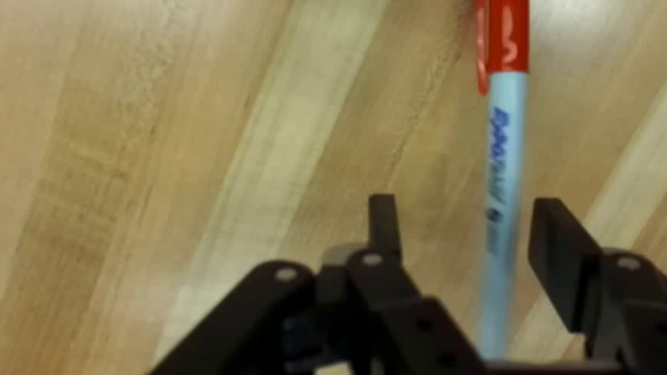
- distance from camera to the spot at pixel [6, 55]: 16 cm
- the spot at pixel [142, 278] distance to camera: 19 cm
- the spot at pixel [142, 278] to the spot at pixel [574, 280] straight line: 14 cm
